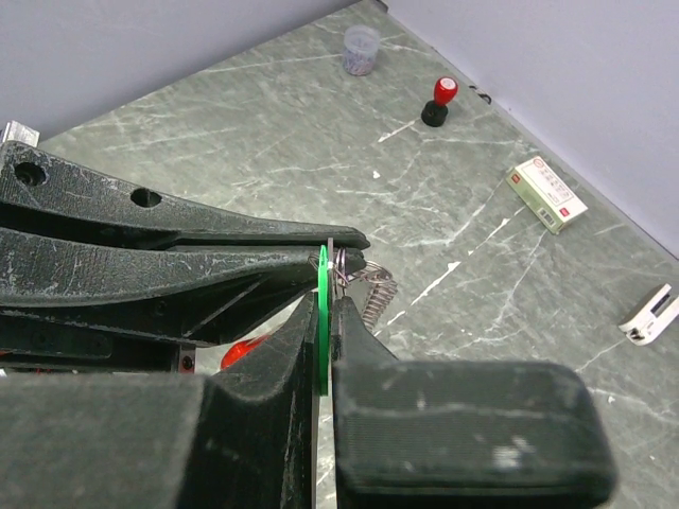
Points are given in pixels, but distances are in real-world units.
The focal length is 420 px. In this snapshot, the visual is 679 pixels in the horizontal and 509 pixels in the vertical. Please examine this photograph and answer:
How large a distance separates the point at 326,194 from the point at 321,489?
0.53m

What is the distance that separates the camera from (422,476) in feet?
0.10

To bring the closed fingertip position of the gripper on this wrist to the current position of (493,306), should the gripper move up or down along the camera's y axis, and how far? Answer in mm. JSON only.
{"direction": "down", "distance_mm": 59}

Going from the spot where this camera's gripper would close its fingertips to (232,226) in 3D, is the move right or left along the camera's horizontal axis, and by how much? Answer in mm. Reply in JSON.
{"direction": "left", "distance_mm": 39}

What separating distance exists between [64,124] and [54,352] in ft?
1.99

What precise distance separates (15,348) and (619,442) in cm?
61.7

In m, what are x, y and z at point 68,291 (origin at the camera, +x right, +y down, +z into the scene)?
(-0.083, 0.012, 0.123)

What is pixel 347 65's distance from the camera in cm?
70.8

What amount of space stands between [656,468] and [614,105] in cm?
49.1

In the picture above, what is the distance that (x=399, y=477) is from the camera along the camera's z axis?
1.15 inches

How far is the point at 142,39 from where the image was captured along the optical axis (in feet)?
1.96

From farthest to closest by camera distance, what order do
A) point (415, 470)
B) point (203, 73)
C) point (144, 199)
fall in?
point (203, 73)
point (144, 199)
point (415, 470)

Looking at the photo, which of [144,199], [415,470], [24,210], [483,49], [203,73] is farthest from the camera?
[483,49]

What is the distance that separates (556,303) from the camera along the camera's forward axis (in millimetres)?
581

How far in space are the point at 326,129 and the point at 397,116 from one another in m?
0.12

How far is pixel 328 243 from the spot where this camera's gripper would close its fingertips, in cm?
2.2

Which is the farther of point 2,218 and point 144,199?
point 144,199

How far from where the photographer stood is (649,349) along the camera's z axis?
570mm

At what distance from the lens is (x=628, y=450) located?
508 millimetres

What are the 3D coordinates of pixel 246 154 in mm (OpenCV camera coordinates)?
(-150, -144, 619)

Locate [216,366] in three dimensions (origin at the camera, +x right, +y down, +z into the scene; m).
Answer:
(-0.152, 0.134, 0.486)

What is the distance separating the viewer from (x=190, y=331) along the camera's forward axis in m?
0.17

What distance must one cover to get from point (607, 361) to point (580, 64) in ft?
1.40

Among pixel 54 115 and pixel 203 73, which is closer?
pixel 54 115

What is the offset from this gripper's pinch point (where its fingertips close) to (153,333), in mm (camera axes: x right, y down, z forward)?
(-72, 15, 12)

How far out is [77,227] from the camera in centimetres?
13.4
